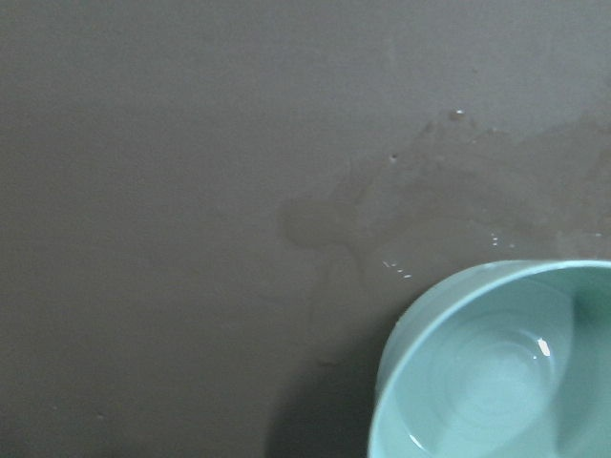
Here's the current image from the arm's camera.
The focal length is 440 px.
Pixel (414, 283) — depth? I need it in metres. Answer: Estimated at 0.170 m.
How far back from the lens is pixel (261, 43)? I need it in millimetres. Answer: Approximately 154 mm.
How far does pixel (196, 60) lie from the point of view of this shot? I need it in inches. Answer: About 6.1 in.
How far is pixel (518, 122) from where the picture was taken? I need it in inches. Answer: I'd say 6.4 in.
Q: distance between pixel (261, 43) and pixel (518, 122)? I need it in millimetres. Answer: Roughly 97 mm.
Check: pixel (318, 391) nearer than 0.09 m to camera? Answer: No
